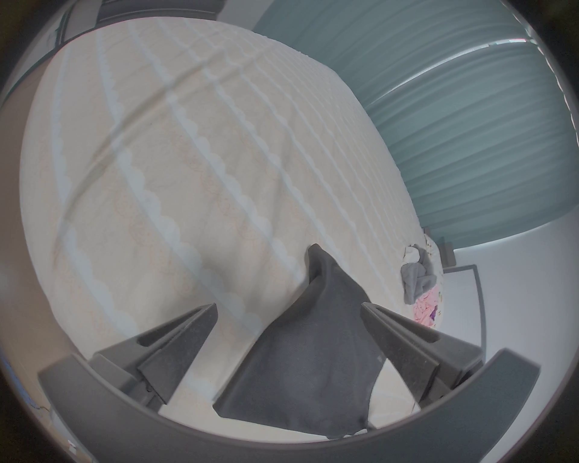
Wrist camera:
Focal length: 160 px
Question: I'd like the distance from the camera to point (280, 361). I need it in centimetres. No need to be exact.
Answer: 13 cm

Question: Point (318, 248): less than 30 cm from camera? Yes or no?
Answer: yes

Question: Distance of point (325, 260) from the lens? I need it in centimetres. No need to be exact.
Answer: 20 cm

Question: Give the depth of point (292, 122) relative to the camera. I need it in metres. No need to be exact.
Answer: 0.25 m

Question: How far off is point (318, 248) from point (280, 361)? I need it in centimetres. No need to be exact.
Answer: 14 cm

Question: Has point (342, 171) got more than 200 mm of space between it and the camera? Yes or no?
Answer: yes

